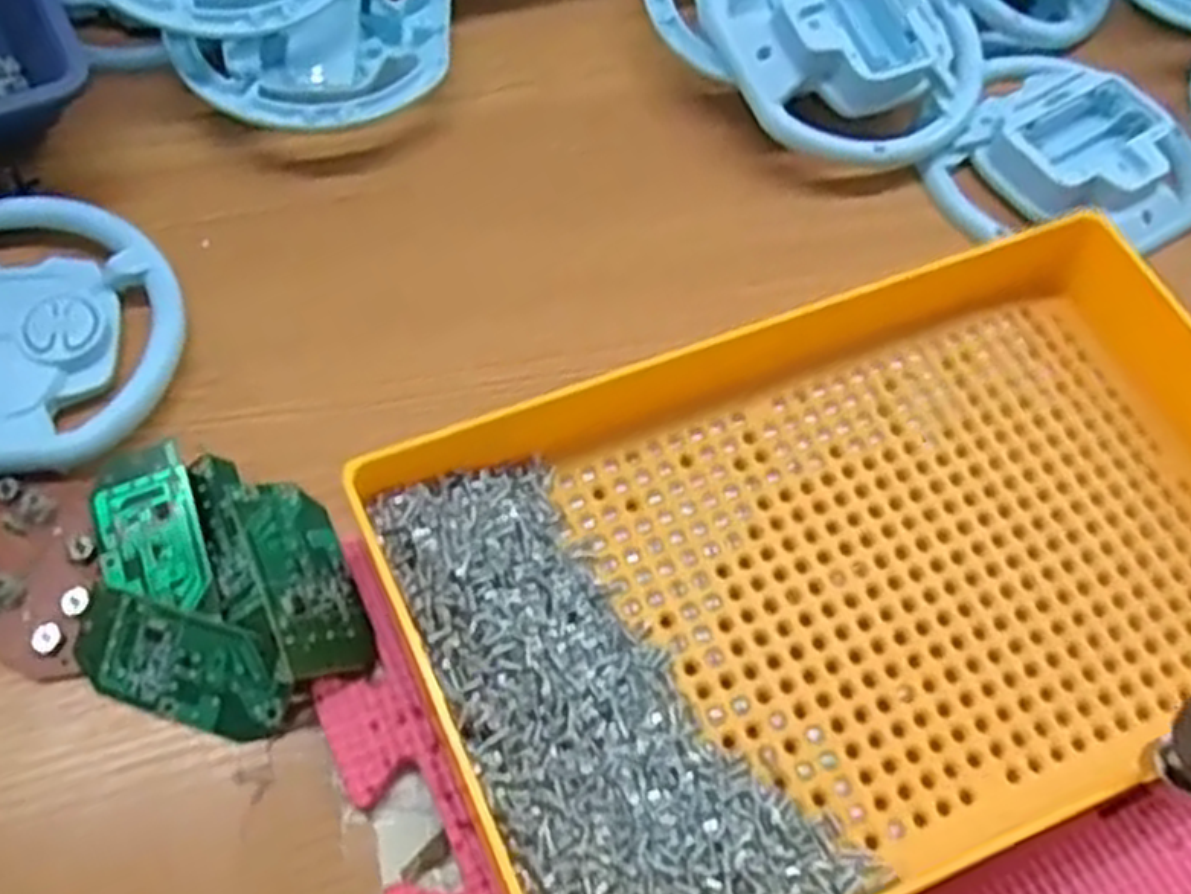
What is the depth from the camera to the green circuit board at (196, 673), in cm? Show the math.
Edges: (79, 631), (291, 702)
Actual size across the line of sight ≈ 6.0 cm
Size in pixels = √((291 − 79)² + (702 − 631)²) = 224 px
Focal length ≈ 1120 px
Distance = focal length × actual size / size in pixels = 1120 × 6.0 / 224 = 30.0 cm
